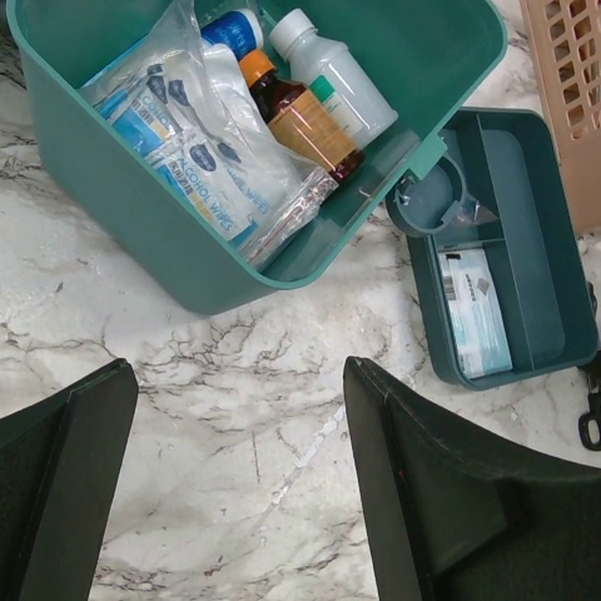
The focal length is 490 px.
[INFO] L/R of the white bottle at (323, 63) w.r.t. gripper: right
[INFO] tool tip to the brown bottle at (303, 125): 0.206 metres
[INFO] TCP to the white bottle at (323, 63) along tool axis: 0.244 metres
